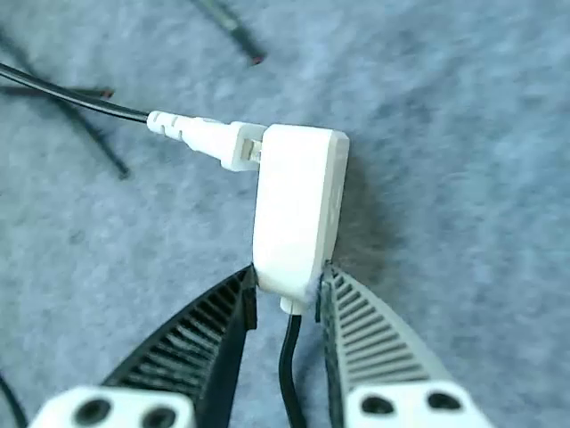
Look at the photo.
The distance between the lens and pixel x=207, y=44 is 166 millimetres.
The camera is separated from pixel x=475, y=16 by 130 millimetres.
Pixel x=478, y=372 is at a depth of 135 millimetres.
